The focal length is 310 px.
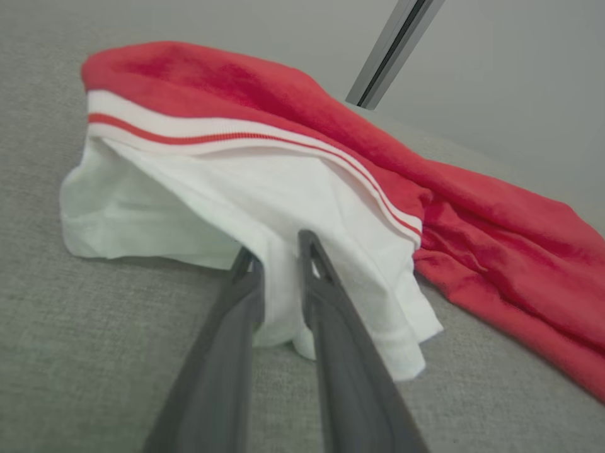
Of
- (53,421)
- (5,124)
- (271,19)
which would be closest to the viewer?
(53,421)

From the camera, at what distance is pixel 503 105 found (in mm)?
642

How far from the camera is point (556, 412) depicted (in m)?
0.158

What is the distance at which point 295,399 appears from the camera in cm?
11.8

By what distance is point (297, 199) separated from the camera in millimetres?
106

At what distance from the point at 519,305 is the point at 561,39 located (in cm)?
63.6

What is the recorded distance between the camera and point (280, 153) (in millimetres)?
113

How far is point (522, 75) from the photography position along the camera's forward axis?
23.47 inches

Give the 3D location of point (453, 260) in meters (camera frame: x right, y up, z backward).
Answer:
(0.084, -0.019, -0.175)

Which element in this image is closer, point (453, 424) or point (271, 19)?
point (453, 424)

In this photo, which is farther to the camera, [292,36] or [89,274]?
[292,36]

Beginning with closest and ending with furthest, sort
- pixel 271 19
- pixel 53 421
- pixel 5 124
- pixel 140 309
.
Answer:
pixel 53 421, pixel 140 309, pixel 5 124, pixel 271 19

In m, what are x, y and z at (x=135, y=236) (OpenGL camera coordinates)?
(-0.062, -0.004, -0.113)

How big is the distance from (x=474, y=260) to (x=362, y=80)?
0.520 meters

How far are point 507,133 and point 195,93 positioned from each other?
0.786m

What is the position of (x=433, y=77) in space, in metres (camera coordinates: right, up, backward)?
(0.256, 0.294, -0.599)

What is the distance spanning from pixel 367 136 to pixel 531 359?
6.02 inches

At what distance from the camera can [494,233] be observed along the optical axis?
20.2cm

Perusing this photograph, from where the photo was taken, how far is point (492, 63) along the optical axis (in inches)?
22.73

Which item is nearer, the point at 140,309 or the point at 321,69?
the point at 140,309

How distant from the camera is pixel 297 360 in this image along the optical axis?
0.415 feet

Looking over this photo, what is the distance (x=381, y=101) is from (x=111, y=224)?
2.090 feet

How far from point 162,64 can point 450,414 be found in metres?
0.186
